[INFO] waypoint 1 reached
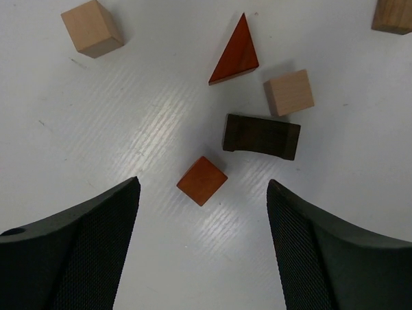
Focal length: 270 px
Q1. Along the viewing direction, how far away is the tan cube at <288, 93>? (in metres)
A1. 0.211 metres.

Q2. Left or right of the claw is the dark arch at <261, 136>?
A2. Right.

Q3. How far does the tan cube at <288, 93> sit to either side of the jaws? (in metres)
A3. Right 0.065 metres.

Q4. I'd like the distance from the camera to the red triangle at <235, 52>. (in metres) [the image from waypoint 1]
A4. 0.206 metres.

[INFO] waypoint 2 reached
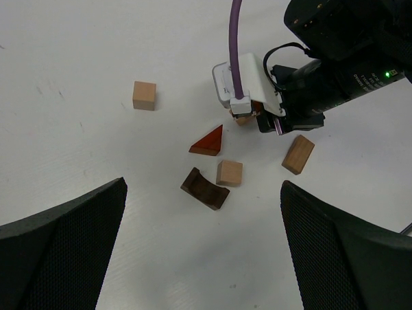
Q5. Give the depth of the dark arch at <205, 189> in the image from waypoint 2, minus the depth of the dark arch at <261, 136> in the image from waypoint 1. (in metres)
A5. 0.149 metres.

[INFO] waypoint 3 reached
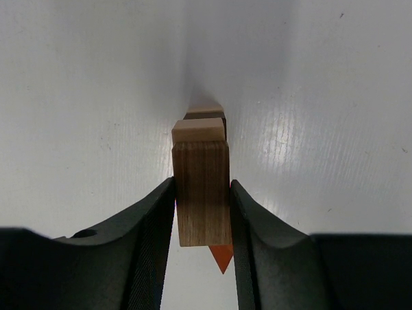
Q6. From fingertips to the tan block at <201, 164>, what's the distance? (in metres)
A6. 0.013 metres.

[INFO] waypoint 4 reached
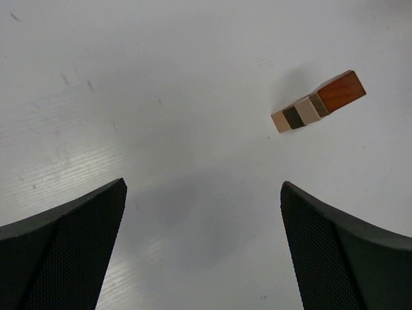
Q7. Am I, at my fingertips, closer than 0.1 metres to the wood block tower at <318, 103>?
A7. No.

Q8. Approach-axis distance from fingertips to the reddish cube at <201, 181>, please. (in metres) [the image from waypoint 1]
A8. 0.048 metres.

